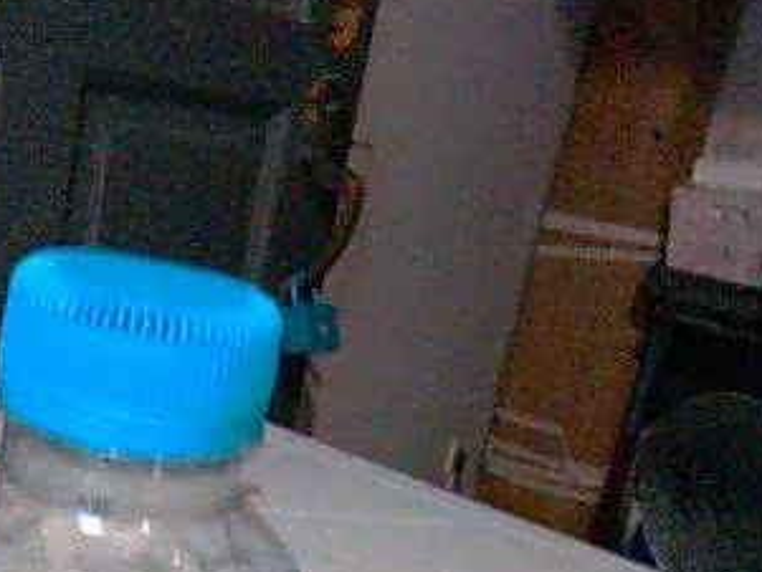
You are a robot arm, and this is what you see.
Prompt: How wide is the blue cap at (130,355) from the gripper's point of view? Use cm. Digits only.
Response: 2.8

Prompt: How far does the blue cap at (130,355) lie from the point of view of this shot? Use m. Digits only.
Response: 0.097

